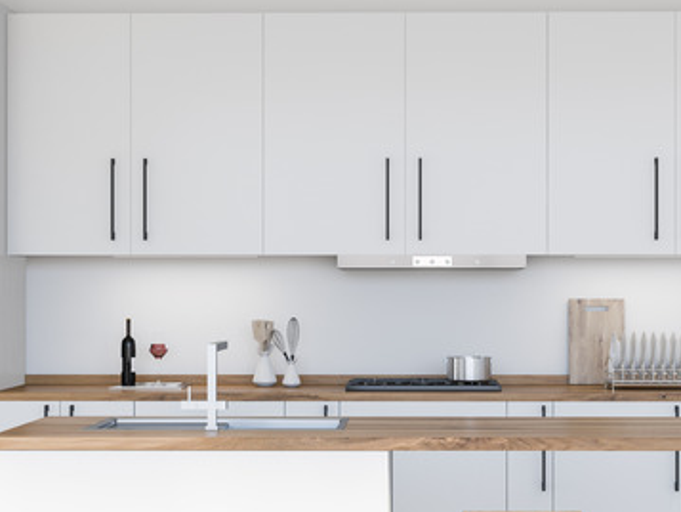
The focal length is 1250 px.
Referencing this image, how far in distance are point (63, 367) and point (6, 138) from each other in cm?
111

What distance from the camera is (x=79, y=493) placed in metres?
3.40

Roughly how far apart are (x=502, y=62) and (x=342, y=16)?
73 cm

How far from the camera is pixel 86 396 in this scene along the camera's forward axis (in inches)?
210

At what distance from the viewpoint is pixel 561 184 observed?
546 centimetres

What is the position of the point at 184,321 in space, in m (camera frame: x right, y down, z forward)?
(-0.74, 0.31, 5.95)

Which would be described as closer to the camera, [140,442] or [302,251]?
[140,442]

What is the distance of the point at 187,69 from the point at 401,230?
1176 mm

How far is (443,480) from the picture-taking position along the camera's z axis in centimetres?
524

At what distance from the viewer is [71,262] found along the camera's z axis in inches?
235

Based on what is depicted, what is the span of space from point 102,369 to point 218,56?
1.58 metres

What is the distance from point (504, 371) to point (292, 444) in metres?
2.71

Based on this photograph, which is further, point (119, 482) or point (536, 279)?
point (536, 279)

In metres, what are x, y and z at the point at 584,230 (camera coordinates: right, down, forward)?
(1.08, -0.11, 5.45)

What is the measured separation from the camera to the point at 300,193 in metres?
5.55

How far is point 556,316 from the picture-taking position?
5.83 meters

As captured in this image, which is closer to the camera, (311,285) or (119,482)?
(119,482)

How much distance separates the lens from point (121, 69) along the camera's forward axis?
5614 millimetres

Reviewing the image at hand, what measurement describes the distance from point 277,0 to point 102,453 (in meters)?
3.04

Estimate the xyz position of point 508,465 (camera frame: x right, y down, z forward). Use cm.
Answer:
(71, 88, 523)

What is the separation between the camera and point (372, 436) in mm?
3354
